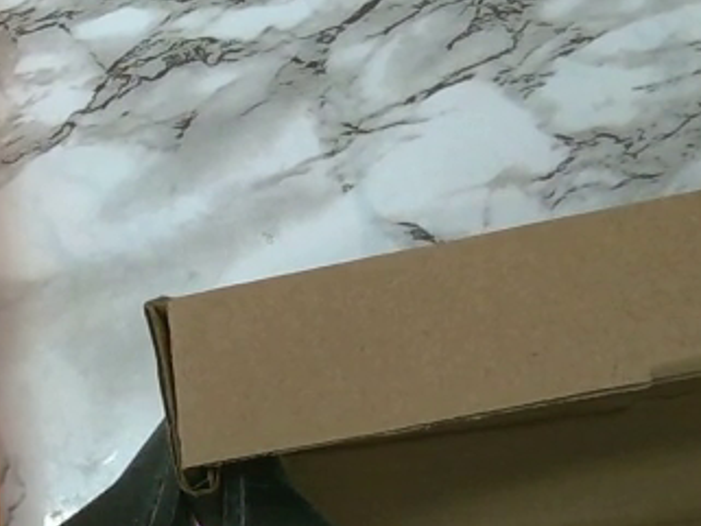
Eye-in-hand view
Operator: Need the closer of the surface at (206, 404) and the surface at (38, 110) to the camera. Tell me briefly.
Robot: The surface at (206, 404).
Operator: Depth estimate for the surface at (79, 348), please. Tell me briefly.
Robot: I'd say 19.7 cm.
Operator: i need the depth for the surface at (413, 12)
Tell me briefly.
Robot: I'd say 21.3 cm.
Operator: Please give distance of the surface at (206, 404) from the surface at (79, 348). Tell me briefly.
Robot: It comes to 10.4 cm.
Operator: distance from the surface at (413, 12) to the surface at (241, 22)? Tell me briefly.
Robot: Close to 4.2 cm.
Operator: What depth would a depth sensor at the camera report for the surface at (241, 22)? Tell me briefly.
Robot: It's 21.7 cm away.
